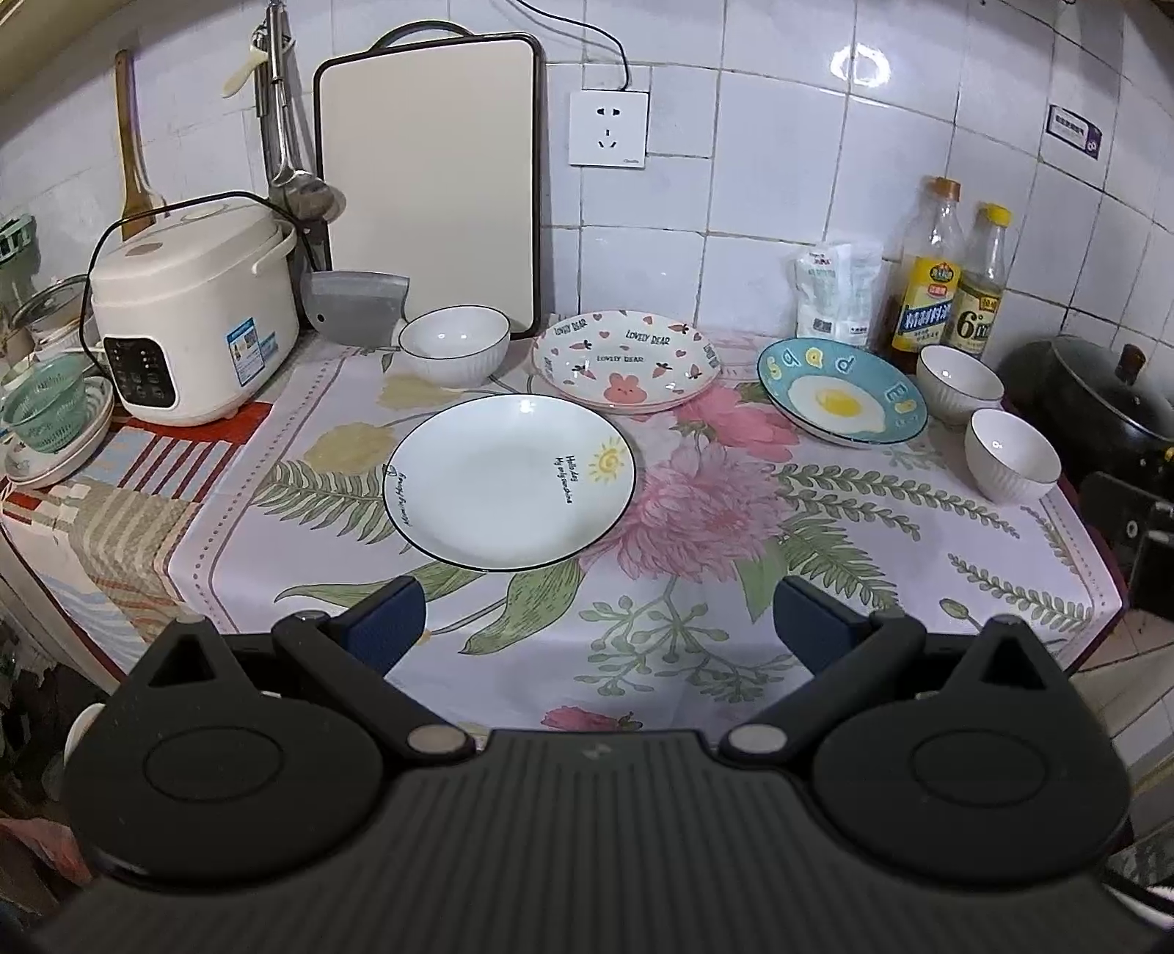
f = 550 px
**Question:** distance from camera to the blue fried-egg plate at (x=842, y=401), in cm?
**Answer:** Approx. 56.2 cm.

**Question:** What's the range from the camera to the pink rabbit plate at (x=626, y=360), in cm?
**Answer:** Approx. 61.4 cm.

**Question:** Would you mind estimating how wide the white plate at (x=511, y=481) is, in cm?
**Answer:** Approx. 20.2 cm.

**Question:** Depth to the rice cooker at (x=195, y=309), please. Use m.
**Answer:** Approx. 0.428 m.

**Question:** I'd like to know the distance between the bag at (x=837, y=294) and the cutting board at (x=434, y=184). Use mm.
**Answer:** Approx. 493 mm.

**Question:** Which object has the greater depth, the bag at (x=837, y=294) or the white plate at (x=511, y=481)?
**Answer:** The bag.

